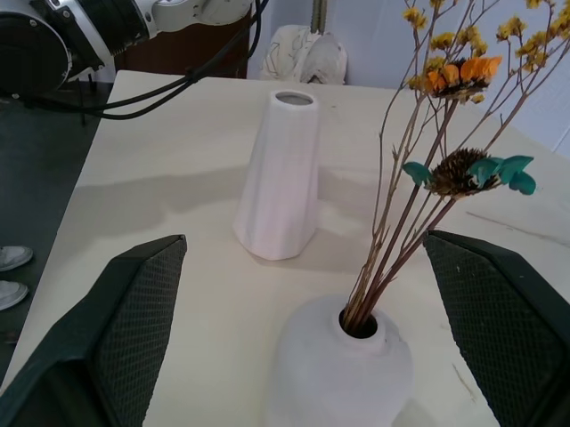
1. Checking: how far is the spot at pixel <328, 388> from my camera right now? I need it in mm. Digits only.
159
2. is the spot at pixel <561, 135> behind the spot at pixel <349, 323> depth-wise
yes
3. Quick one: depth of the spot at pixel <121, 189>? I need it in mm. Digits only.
388
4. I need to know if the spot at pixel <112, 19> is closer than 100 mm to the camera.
no
